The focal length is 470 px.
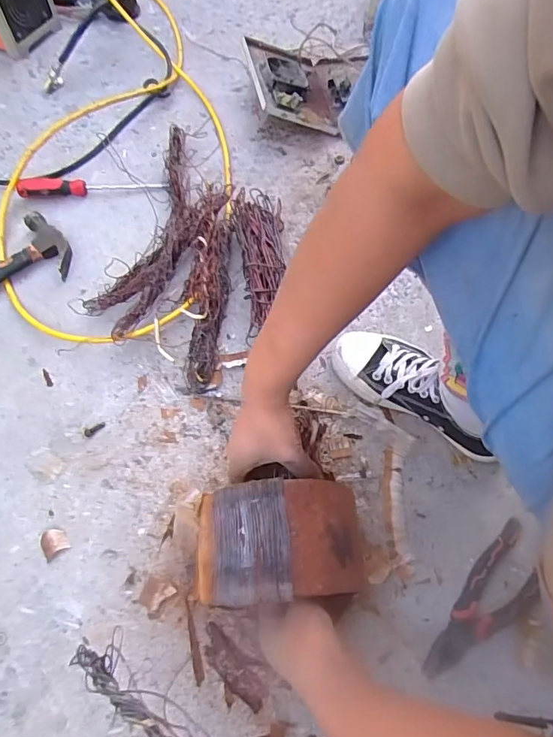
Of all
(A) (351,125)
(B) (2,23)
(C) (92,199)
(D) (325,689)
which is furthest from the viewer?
(B) (2,23)

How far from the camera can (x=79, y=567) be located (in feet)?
1.707

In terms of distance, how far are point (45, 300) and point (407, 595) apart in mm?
604

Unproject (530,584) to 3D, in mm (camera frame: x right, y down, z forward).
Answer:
(284, 242, 518)

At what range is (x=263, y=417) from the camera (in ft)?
1.373

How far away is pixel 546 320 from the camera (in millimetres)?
316

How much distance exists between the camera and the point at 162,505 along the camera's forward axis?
1.821 ft

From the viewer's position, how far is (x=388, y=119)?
0.273m

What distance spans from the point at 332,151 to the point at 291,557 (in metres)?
0.717

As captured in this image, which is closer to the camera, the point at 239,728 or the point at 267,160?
the point at 239,728

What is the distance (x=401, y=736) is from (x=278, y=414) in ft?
0.791

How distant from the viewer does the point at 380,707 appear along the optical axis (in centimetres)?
30.4

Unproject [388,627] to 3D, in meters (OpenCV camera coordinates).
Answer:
(0.122, 0.281, 0.503)

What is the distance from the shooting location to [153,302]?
0.630 metres

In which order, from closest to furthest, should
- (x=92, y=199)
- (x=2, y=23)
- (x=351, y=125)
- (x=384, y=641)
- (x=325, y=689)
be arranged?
(x=325, y=689)
(x=351, y=125)
(x=384, y=641)
(x=92, y=199)
(x=2, y=23)

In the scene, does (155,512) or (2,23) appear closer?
(155,512)

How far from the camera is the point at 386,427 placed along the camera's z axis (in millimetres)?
595

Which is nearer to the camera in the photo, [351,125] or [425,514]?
[351,125]

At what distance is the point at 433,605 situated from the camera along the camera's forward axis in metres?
0.513

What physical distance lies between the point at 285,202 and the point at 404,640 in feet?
2.120

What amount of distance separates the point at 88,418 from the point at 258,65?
2.214 feet

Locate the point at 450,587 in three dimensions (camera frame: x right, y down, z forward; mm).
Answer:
(197, 247, 524)

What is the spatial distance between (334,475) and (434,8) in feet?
1.516
